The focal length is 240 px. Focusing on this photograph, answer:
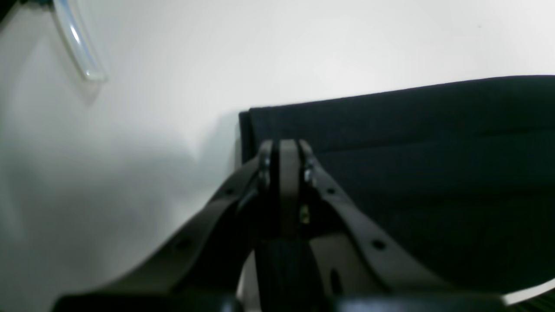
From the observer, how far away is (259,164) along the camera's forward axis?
10.2cm

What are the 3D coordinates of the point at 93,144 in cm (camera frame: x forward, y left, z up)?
(21.2, 17.1, 1.3)

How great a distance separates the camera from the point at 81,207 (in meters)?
0.209

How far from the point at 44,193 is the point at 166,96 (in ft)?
0.471

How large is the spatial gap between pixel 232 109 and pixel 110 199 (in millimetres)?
135

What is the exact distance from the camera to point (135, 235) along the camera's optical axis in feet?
0.679

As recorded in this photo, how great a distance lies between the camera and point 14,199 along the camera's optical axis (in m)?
0.214

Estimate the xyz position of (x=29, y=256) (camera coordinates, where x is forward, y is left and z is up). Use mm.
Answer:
(211, 232, -90)

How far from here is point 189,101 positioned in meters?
0.210

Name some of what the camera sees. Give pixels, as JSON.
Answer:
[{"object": "clear tube", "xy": [78, 43]}]

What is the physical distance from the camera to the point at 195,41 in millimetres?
212

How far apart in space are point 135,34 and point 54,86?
0.295 ft

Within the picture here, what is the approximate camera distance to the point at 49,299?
0.685ft

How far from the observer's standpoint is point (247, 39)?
21.1 cm

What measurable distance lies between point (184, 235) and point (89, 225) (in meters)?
0.208
